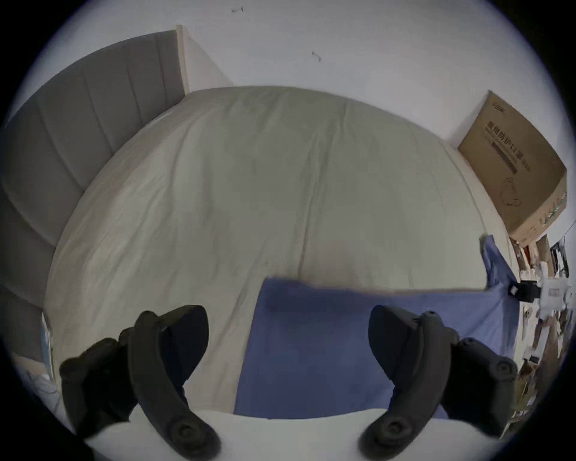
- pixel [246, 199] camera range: 22.3 cm
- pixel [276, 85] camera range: 56.5 cm
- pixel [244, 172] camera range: 25.0 cm
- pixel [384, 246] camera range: 20.6 cm
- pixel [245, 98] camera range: 44.6 cm
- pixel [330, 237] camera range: 20.5 cm
